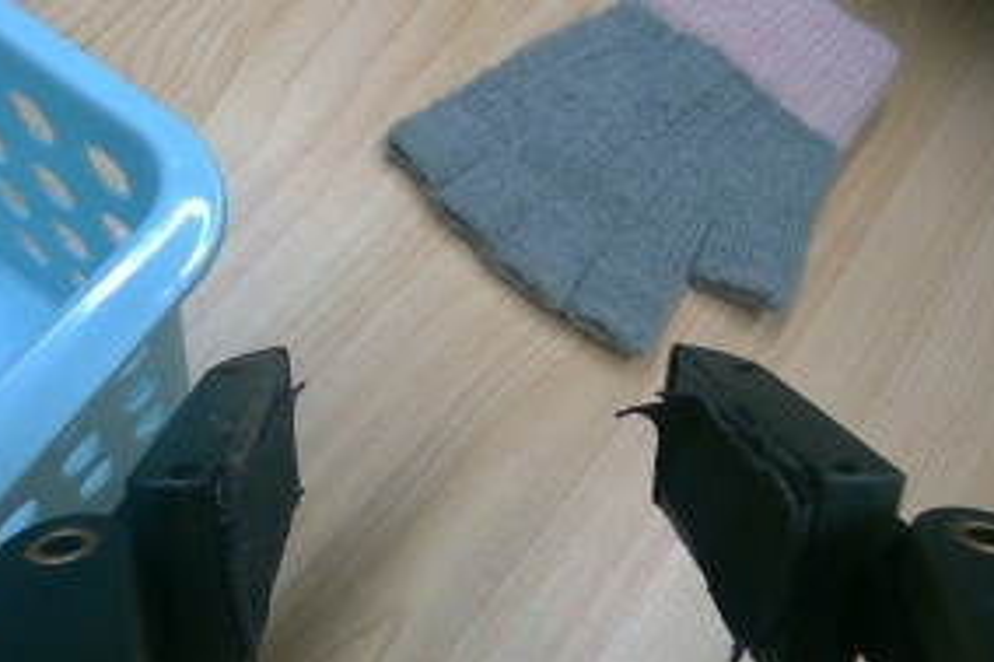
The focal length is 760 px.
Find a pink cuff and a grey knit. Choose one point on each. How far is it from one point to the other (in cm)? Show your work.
Pink cuff: at (810, 54), depth ~ 25.4 cm
Grey knit: at (617, 166), depth ~ 22.6 cm
Difference across the image ~ 8.6 cm
Depth difference = 25.4 - 22.6 = 2.8 cm
Straight-line distance = sqrt(difference across the image**2 + depth difference**2) = sqrt(8.6**2 + 2.8**2) = 9.0 cm
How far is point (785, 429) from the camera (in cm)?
8.4
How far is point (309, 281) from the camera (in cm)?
19.4
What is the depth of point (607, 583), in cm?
18.1
